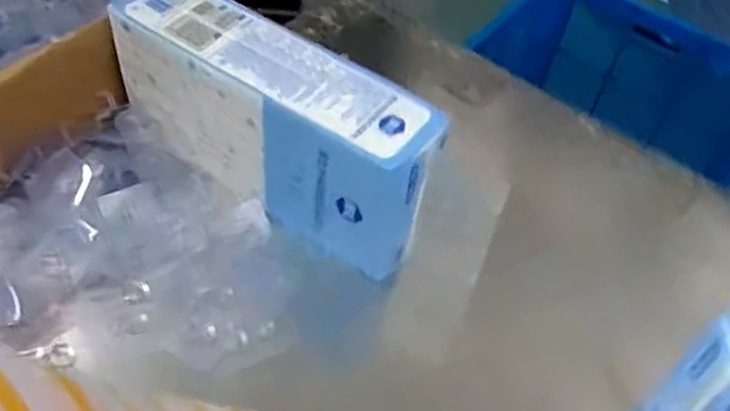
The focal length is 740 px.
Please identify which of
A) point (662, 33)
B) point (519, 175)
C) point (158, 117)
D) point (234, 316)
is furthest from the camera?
point (662, 33)

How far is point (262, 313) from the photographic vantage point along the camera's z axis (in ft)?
2.149

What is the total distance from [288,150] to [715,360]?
0.359 metres

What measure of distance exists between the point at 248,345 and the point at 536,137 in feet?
1.393

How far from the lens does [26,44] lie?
0.813 meters

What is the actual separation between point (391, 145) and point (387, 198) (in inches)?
1.81

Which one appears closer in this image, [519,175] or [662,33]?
[519,175]

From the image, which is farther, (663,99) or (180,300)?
(663,99)

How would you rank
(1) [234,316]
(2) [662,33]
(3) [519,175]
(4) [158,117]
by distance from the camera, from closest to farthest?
(1) [234,316] → (4) [158,117] → (3) [519,175] → (2) [662,33]

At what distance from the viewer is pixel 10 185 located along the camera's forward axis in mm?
681

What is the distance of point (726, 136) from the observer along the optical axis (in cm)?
168.3

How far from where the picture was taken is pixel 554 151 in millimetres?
861

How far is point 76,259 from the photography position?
678mm

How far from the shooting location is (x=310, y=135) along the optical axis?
0.616 meters

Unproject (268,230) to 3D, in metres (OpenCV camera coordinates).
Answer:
(-0.093, 0.024, 0.712)

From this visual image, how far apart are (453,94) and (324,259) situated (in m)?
0.295

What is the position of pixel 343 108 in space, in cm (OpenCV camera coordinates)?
(-1.8, -8.1, 62.0)

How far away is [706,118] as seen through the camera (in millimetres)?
1687

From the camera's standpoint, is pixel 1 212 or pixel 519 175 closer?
pixel 1 212

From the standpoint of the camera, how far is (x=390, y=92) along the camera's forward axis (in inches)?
25.01

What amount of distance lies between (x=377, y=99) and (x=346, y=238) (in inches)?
5.21

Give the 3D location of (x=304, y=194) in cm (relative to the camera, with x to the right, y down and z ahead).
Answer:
(-5.4, -1.0, 65.9)

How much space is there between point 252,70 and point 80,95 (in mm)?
216
